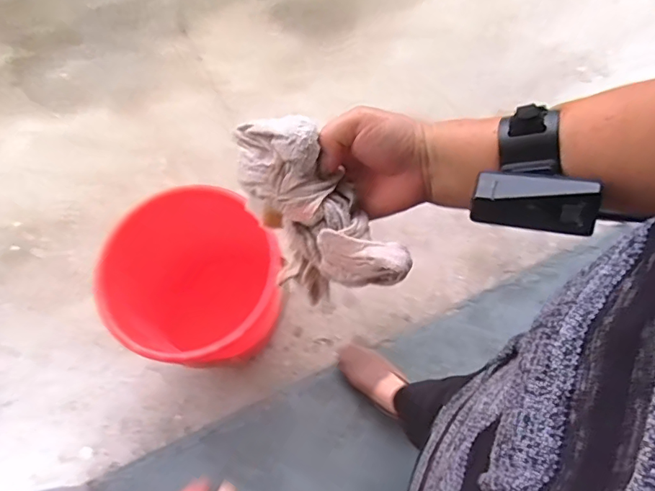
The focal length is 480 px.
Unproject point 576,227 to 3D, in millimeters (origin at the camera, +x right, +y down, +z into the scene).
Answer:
(145, -10, 277)

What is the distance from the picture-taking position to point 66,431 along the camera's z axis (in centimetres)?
112.0

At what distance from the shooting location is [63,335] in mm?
1189

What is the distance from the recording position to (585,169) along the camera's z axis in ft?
0.950

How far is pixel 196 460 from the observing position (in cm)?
108.5

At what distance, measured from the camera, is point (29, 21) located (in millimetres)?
1540

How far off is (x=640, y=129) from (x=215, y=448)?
3.497 feet

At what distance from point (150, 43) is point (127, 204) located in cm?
59.6

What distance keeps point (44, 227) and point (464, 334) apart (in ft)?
3.720

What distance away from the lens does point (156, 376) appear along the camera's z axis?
3.756 ft

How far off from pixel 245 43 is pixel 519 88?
0.833 m

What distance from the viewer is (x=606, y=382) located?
163mm

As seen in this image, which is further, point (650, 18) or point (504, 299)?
point (650, 18)

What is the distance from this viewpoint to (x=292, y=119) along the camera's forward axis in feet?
1.138

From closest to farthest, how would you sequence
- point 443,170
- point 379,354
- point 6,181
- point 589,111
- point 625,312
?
point 625,312 → point 589,111 → point 443,170 → point 379,354 → point 6,181

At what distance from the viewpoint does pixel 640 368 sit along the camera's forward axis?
0.154 m

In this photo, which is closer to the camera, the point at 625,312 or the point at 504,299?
the point at 625,312

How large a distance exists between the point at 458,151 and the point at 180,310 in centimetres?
74.1

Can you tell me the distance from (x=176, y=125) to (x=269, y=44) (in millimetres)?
397

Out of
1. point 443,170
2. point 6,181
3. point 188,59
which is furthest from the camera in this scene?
point 188,59

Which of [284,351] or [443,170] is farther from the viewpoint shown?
[284,351]

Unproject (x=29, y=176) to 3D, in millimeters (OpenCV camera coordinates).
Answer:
(-832, -192, 1329)

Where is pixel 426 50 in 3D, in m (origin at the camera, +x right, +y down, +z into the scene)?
(0.308, -0.605, 1.472)
